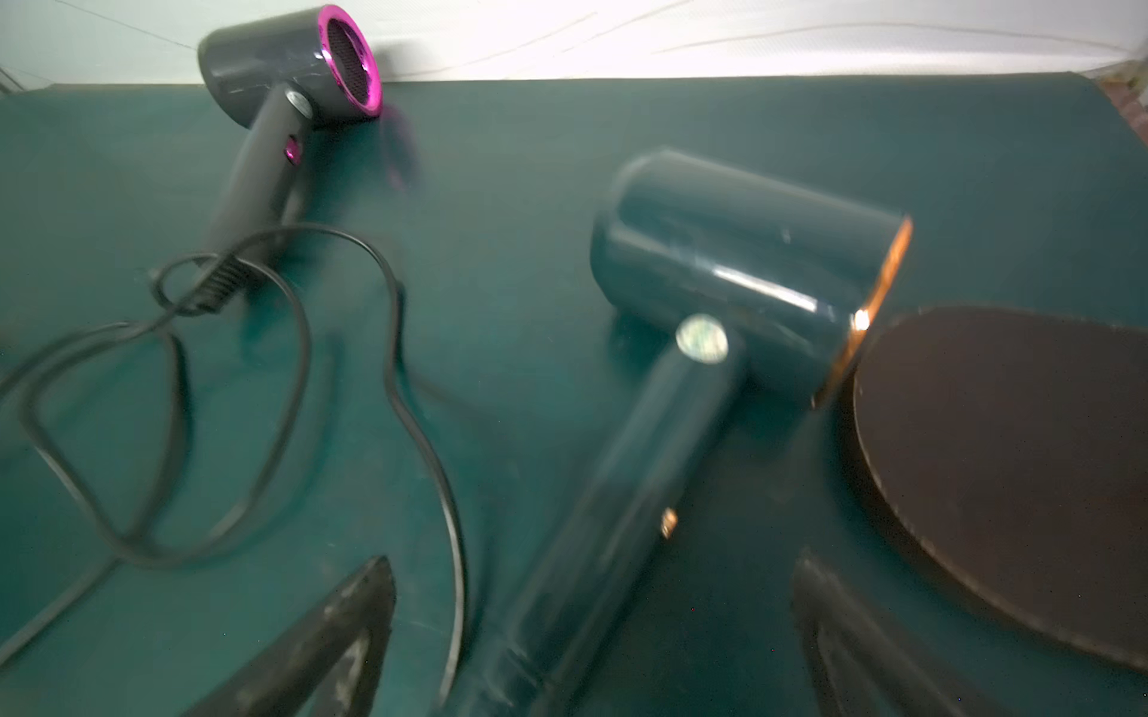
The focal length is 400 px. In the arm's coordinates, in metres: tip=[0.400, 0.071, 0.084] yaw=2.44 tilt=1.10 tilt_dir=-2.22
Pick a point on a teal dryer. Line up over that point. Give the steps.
Teal dryer: pixel (745, 260)
Spot straight below the gripper: (610, 612)
Offset right in the picture ≈ 0.058 m
Offset up in the picture ≈ 0.102 m
Picture right, in the arm's axes = (cos(yaw), sin(yaw)) = (cos(2.44), sin(2.44)) = (-0.764, 0.645)
Picture up, in the arm's axes = (-sin(yaw), cos(yaw)) = (-0.645, -0.764)
Move = offset right × picture right + offset up × picture up = 0.058 × (-0.764, 0.645) + 0.102 × (-0.645, -0.764) = (-0.110, -0.041) m
Target = tip + move = (0.400, 0.071) + (-0.110, -0.041) = (0.290, 0.030) m
Length of the move = √((-0.110)² + (-0.041)²) = 0.117 m
Lined up before moving (within 0.02 m)? 0.117 ≥ 0.02, so no
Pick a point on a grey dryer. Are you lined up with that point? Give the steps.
Grey dryer: pixel (292, 63)
Spot straight below the gripper: (610, 612)
Offset right in the picture ≈ -0.246 m
Offset up in the picture ≈ 0.352 m
Picture right, in the arm's axes = (cos(yaw), sin(yaw)) = (cos(2.44), sin(2.44)) = (-0.764, 0.645)
Picture up, in the arm's axes = (-sin(yaw), cos(yaw)) = (-0.645, -0.764)
Move = offset right × picture right + offset up × picture up = -0.246 × (-0.764, 0.645) + 0.352 × (-0.645, -0.764) = (-0.039, -0.428) m
Target = tip + move = (0.400, 0.071) + (-0.039, -0.428) = (0.361, -0.357) m
Length of the move = √((-0.039)² + (-0.428)²) = 0.430 m
Lined up (within 0.02 m)? 0.430 ≥ 0.02, so no
